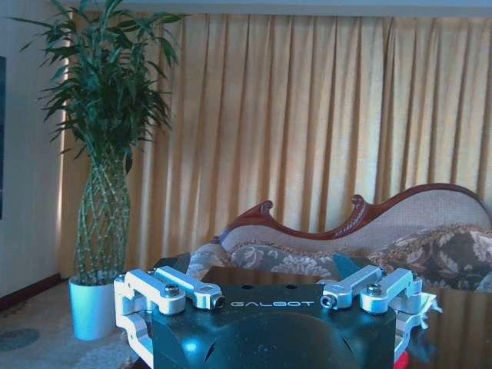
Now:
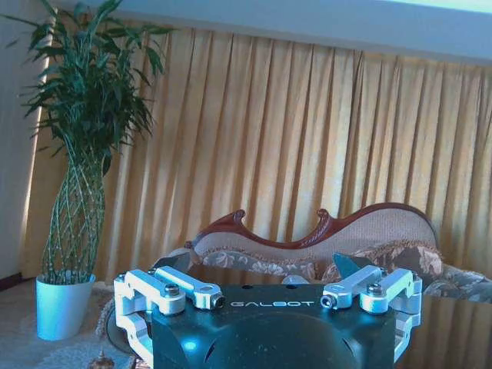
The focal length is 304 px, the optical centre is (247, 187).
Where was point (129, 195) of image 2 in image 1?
[155, 192]
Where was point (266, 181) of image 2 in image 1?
[294, 168]
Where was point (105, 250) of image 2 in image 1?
[136, 249]
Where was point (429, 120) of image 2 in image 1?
[475, 87]
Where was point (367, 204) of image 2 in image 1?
[406, 187]
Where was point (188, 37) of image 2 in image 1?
[203, 22]
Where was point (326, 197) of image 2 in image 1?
[360, 182]
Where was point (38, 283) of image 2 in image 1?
[71, 284]
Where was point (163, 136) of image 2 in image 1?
[184, 129]
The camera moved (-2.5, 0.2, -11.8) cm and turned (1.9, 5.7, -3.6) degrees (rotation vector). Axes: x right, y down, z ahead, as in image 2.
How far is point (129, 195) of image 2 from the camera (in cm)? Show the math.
Match in image 1: (155, 192)
Lens distortion: small
Corrected for the turn = (155, 192) rotated by (-1.9, -5.7, 3.6) degrees = (120, 195)
Shift in x = 120 - 129 = -9 px, too small to triangulate
Depth ≈ 258.7 cm
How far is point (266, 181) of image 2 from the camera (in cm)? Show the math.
Match in image 1: (294, 168)
Lens distortion: small
Corrected for the turn = (294, 168) rotated by (-1.9, -5.7, 3.6) degrees = (264, 180)
Shift in x = 264 - 266 = -2 px, too small to triangulate
Depth ≈ 259.6 cm
